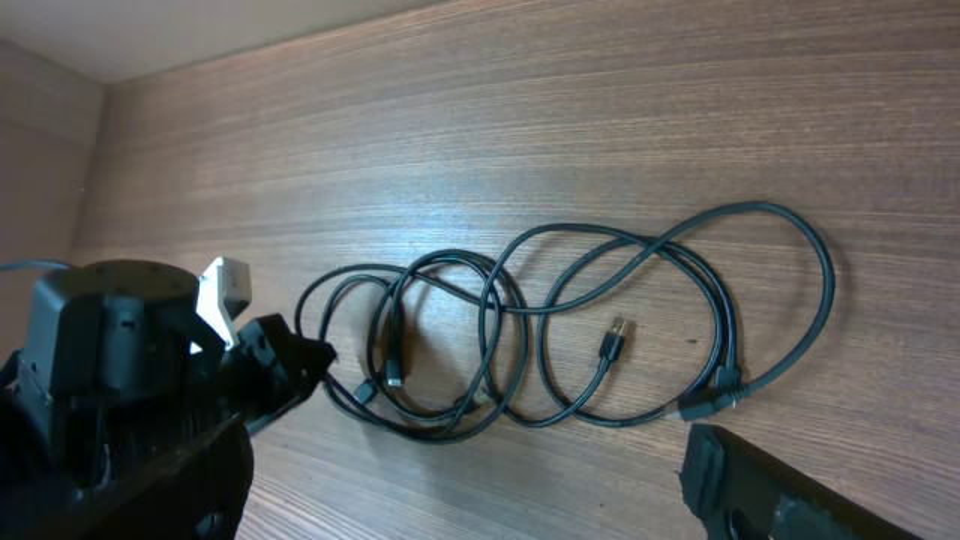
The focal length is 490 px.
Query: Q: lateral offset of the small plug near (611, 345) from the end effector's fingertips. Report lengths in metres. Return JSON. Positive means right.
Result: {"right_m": 0.096}
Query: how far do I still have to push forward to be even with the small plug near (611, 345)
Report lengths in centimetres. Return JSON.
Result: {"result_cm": 22.3}
